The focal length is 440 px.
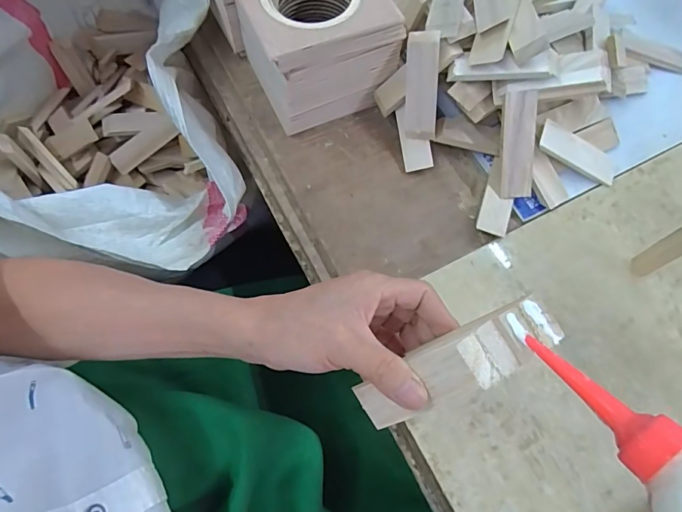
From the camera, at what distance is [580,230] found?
1.453ft

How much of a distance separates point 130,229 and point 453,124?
1.134 ft

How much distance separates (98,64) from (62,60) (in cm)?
5.5

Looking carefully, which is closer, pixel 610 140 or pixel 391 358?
pixel 391 358

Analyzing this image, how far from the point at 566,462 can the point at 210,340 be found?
0.302 m

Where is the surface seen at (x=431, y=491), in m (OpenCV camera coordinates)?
(0.080, 0.207, 0.391)

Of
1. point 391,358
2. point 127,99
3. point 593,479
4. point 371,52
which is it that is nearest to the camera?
point 391,358

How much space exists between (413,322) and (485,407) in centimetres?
12.9

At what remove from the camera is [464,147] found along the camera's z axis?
18.16 inches

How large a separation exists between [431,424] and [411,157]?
260 millimetres

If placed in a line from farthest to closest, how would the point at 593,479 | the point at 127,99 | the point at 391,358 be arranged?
the point at 127,99, the point at 593,479, the point at 391,358

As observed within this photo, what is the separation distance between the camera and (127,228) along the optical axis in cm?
44.3

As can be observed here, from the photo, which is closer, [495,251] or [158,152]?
[495,251]

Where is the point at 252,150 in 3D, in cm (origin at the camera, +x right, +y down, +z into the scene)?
(-9.9, -11.7, 49.4)

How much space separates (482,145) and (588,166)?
0.352 feet

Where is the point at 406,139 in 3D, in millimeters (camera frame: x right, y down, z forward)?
(69, -122, 467)

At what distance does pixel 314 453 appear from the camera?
0.438 meters

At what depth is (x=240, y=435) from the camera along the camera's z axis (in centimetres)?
38.2

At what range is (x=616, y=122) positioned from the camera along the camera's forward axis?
1.613 feet

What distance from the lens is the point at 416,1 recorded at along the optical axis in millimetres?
447

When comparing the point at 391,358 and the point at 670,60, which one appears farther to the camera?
the point at 670,60

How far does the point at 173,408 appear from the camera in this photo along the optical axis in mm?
381

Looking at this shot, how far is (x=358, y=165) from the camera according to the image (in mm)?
474
